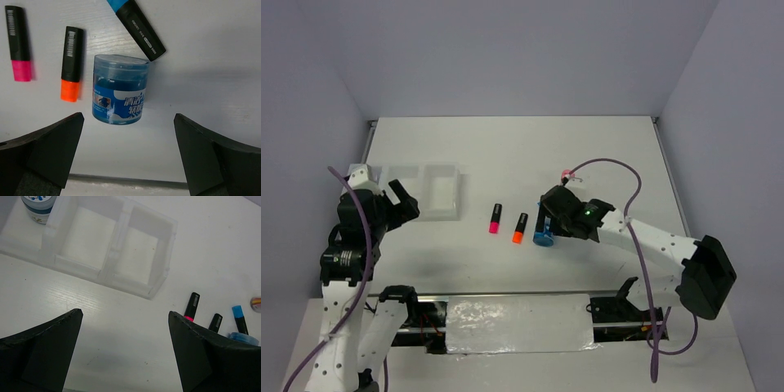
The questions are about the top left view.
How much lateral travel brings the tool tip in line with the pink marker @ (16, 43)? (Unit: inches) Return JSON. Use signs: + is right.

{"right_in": -6.4}

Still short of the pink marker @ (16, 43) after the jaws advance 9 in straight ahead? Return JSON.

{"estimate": false}

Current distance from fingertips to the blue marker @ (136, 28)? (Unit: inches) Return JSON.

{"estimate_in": 4.3}

